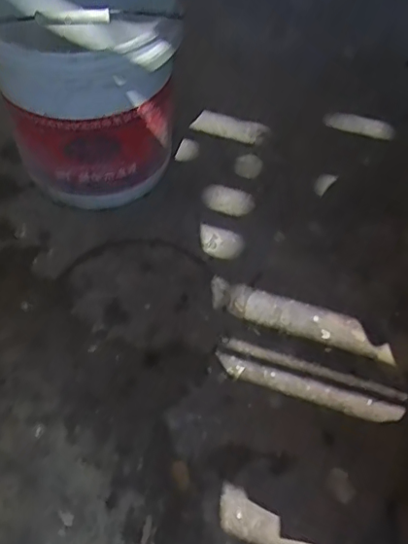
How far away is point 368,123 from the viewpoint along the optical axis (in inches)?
37.95

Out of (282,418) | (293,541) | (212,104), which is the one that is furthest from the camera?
(212,104)

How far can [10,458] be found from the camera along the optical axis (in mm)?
589

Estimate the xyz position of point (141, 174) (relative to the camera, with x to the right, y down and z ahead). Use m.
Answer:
(-0.089, -0.137, 0.775)

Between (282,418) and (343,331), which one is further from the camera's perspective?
(343,331)

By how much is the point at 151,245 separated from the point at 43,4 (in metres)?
0.362

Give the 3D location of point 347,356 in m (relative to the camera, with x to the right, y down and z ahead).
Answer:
(0.177, 0.104, 0.684)

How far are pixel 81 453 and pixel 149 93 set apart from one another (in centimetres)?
42.7

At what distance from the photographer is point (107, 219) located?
2.663 ft

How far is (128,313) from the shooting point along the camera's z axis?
70.7 centimetres

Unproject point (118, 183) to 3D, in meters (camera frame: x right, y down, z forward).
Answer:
(-0.120, -0.124, 0.767)

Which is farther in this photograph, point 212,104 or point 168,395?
point 212,104

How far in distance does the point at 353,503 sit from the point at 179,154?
0.572 m

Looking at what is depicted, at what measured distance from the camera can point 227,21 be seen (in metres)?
1.199

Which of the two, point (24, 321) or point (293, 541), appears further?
point (24, 321)

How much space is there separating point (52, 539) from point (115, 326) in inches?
9.51

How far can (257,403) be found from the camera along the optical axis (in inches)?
25.23

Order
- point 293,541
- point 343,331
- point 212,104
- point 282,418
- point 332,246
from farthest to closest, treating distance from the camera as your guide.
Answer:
1. point 212,104
2. point 332,246
3. point 343,331
4. point 282,418
5. point 293,541

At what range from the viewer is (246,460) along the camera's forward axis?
601 mm

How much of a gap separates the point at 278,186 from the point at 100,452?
47.7 centimetres

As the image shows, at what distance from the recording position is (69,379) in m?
0.649

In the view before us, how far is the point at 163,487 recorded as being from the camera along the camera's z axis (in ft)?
1.932

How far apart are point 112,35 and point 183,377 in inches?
19.49
